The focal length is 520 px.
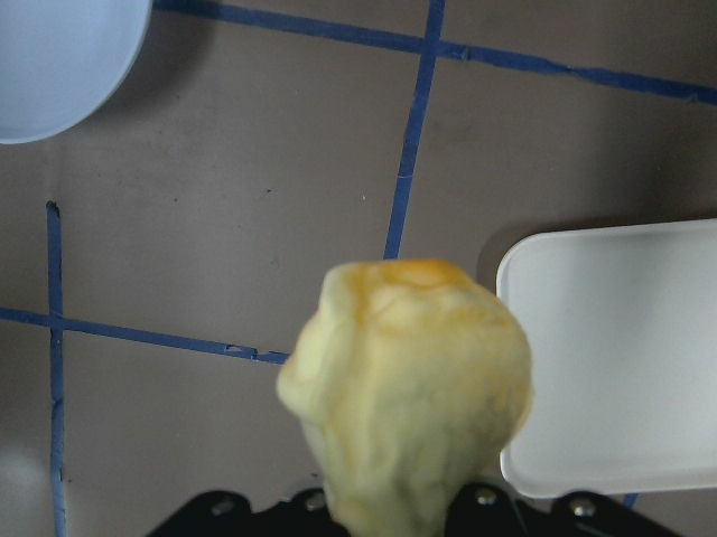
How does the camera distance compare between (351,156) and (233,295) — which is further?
(233,295)

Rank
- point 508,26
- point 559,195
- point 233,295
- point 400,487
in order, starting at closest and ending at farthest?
point 400,487 → point 508,26 → point 559,195 → point 233,295

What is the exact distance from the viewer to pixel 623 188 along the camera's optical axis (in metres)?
0.36

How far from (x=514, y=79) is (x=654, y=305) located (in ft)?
0.64

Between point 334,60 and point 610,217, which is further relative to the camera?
point 610,217

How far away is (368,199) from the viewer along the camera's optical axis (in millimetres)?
367

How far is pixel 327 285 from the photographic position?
0.14 meters

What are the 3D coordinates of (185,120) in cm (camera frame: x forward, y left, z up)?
(35.6, 12.0, 10.1)

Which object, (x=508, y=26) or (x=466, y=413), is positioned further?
(x=508, y=26)

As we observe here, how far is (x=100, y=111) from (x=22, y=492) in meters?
0.34

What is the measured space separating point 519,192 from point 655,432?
22.7cm

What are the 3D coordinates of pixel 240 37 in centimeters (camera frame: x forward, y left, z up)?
(33.9, 7.9, 15.1)

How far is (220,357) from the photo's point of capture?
0.41 m

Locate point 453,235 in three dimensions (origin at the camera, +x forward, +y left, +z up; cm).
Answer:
(37.3, -6.6, 2.4)

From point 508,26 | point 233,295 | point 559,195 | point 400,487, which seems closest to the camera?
point 400,487

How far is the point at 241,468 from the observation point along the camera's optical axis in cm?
43.5

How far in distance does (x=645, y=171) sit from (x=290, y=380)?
32.5 centimetres

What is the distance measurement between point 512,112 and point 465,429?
278 millimetres

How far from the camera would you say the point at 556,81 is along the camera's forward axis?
34.1cm

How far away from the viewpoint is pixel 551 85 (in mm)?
342

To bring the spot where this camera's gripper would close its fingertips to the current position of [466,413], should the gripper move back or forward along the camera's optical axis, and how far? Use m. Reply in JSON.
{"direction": "back", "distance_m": 0.038}

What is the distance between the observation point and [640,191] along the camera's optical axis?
36.0cm

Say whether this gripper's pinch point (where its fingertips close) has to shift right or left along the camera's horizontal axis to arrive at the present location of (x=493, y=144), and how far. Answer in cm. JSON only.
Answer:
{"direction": "right", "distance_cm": 7.8}

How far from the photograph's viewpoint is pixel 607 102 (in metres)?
0.34

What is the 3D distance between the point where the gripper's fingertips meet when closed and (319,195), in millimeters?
238

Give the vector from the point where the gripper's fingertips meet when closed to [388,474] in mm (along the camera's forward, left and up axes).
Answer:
(-46, 6, 13)

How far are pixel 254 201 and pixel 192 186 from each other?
45mm
